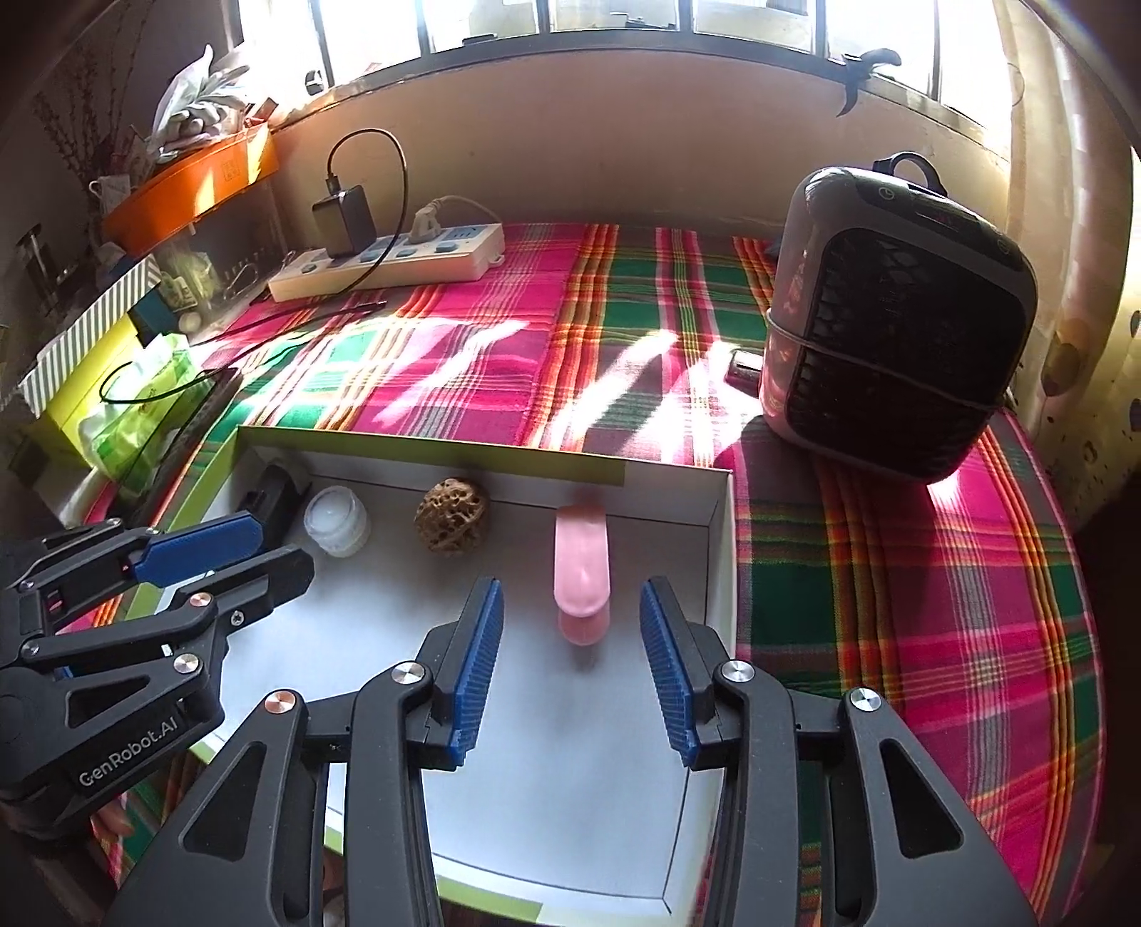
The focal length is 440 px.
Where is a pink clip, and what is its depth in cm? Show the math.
Location: (580, 526)
Endpoints: (581, 506), (581, 645)
Apparent size = 645 - 506 = 139 px
Physical size ≈ 4.8 cm
Depth = focal length × physical size / apparent size = 440 × 4.8 / 139 = 15.2 cm
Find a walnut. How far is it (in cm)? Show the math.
Location: (453, 510)
Endpoints: (446, 554), (456, 479)
Apparent size = √((456 - 446)² + (554 - 479)²) = 76 px
Physical size ≈ 2.8 cm
Depth = focal length × physical size / apparent size = 440 × 2.8 / 76 = 16.2 cm
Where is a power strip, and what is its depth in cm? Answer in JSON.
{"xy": [461, 252], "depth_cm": 30.8}
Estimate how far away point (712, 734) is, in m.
0.07
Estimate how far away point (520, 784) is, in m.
0.12
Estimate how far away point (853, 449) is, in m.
0.17
